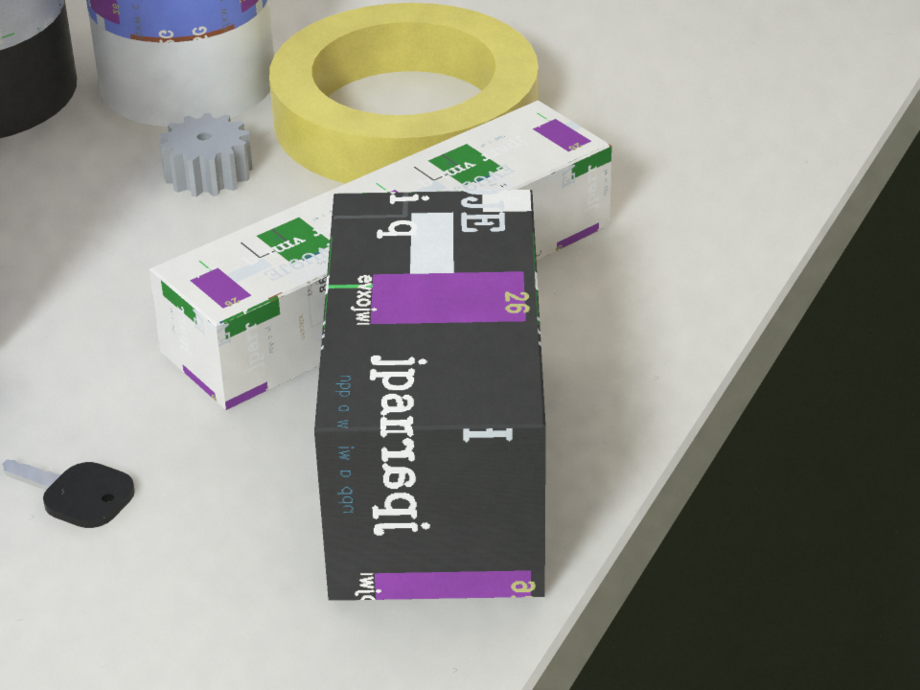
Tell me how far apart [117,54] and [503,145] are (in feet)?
0.592

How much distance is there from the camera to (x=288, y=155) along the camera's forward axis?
84.2cm

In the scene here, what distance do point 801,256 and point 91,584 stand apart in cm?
29.9

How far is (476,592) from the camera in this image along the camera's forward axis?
2.082ft

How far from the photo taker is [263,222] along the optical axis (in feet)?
2.415

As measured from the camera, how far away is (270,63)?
878 mm

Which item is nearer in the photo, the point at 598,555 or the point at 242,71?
the point at 598,555

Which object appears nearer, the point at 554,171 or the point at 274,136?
the point at 554,171

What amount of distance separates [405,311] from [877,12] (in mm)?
380

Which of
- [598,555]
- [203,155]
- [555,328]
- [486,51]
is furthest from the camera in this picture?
[486,51]

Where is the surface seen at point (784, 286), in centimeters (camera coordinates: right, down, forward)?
(12.0, -2.2, 76.3)

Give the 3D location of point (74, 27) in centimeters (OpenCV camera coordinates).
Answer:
(-17.4, -14.4, 93.1)

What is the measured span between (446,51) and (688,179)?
0.426ft

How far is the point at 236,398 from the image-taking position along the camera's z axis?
0.711 metres

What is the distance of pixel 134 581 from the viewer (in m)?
0.646

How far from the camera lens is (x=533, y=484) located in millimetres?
607

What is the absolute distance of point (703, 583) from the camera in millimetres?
1477
